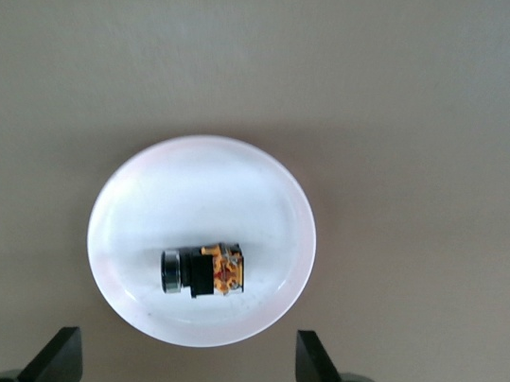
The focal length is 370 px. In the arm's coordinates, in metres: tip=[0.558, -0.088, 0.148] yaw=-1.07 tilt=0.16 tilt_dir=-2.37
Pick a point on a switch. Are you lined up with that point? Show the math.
Switch: at (204, 270)
Going straight down, the gripper lands at: (193, 228)
Error right in the picture: about 0.008 m
Error up in the picture: about -0.027 m
Picture right, in the arm's axes = (cos(yaw), sin(yaw)) = (cos(-1.07), sin(-1.07)) = (0.480, -0.877)
Picture up, in the arm's axes = (-sin(yaw), cos(yaw)) = (0.877, 0.480)
Move = error right * picture right + error up * picture up = 0.008 * (0.480, -0.877) + (-0.027) * (0.877, 0.480) = (-0.020, -0.020) m
Goal = tip + move = (0.558, -0.088) + (-0.020, -0.020) = (0.538, -0.108) m
Length of the move = sqrt((-0.020)^2 + (-0.020)^2) = 0.028 m
Lined up (within 0.02 m)? 0.028 >= 0.02, so no
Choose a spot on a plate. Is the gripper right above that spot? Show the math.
Plate: at (195, 190)
Going straight down, the gripper lands at: (193, 228)
Error right in the picture: about 0.002 m
Error up in the picture: about 0.033 m
Picture right, in the arm's axes = (cos(yaw), sin(yaw)) = (cos(-1.07), sin(-1.07)) = (0.480, -0.877)
Picture up, in the arm's axes = (-sin(yaw), cos(yaw)) = (0.877, 0.480)
Move = error right * picture right + error up * picture up = 0.002 * (0.480, -0.877) + 0.033 * (0.877, 0.480) = (0.030, 0.014) m
Goal = tip + move = (0.558, -0.088) + (0.030, 0.014) = (0.588, -0.074) m
Length of the move = sqrt(0.030^2 + 0.014^2) = 0.033 m
Lined up (within 0.02 m)? 0.033 >= 0.02, so no
